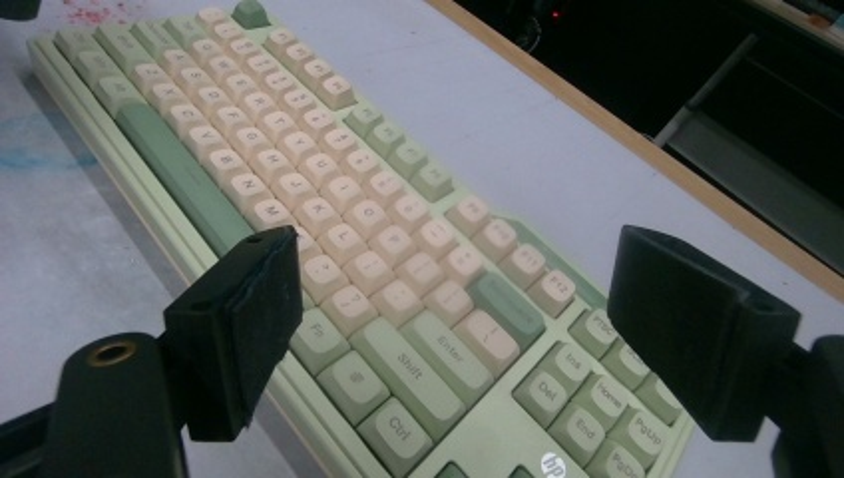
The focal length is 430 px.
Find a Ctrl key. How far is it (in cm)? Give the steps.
Pixel: (397, 439)
Edges: (377, 454), (414, 421)
Size in pixels = sqrt((414 - 377)^2 + (454 - 421)^2) = 50 px
Actual size: about 1.7 cm
Depth = focal length * actual size / size in pixels = 430 * 1.7 / 50 = 14.6 cm
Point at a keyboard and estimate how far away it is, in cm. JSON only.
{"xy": [458, 373], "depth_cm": 17.0}
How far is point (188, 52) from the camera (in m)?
0.255
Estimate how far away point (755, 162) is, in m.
1.380
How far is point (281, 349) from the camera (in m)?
0.085
